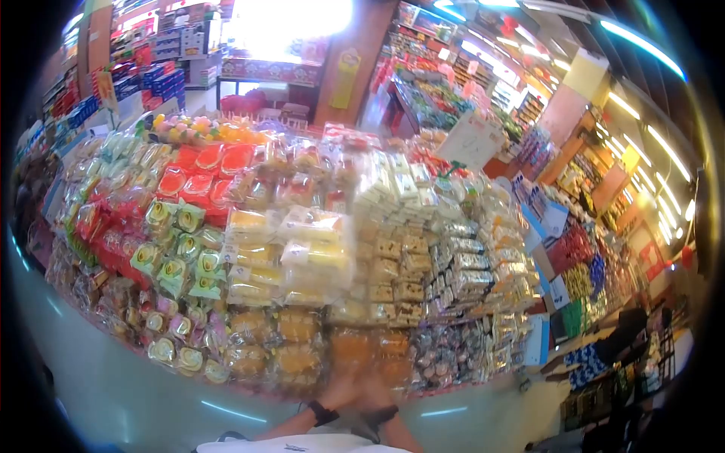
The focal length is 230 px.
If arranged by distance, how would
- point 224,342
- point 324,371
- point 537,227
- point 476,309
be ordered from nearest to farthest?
point 224,342 → point 324,371 → point 476,309 → point 537,227

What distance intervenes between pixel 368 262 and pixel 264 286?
0.311 metres

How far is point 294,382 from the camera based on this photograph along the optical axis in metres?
0.488

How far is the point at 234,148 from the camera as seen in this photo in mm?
671

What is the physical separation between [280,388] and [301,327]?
7.91 inches

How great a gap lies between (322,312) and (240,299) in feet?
0.819

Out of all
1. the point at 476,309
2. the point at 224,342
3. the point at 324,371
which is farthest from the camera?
the point at 476,309

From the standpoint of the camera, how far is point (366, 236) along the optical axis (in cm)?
71.7

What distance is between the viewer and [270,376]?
0.479 meters

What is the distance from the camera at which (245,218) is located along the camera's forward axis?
529mm

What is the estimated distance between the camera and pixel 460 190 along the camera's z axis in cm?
80.5

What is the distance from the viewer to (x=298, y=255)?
478 mm

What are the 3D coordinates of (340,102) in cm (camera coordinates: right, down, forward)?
(-20.7, -124.9, 220.4)

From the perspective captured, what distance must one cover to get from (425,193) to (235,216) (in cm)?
56.0

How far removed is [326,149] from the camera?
1247 millimetres

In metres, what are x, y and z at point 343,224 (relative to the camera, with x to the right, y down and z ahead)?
(-0.042, 0.007, 0.571)

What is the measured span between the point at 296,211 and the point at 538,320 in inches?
43.96

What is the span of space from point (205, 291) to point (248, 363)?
219 mm

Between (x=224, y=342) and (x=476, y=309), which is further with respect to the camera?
(x=476, y=309)

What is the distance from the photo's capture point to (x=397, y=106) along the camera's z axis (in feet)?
11.247

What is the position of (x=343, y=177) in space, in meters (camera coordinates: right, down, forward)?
(-0.052, -0.140, 0.720)

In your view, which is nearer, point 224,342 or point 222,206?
point 224,342
